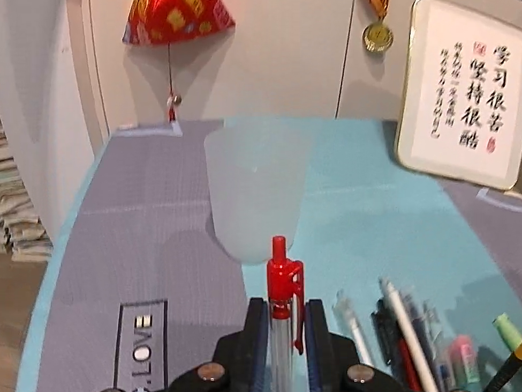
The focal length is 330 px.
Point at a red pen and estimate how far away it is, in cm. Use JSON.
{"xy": [283, 348], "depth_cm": 12.2}
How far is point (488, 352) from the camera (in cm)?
22.0
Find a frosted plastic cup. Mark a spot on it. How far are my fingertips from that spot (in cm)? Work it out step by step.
Where the fingertips would meet: pixel (289, 312), depth ≈ 13.1 cm
Frosted plastic cup: pixel (254, 193), depth ≈ 22.3 cm
Ahead = object depth - fingertip depth = 22.3 - 13.1 = 9.2 cm
Right of the fingertips ≈ -2.5 cm
Down from the fingertips ≈ -5.7 cm
Total distance = √(ahead² + right² + down²) = √(9.2² + (-2.5)² + (-5.7)²) = 11.1 cm
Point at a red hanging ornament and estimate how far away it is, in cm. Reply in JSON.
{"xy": [176, 2], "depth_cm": 37.7}
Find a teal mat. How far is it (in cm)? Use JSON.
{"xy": [395, 225], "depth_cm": 32.3}
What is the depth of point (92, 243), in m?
0.268
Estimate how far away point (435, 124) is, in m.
0.378
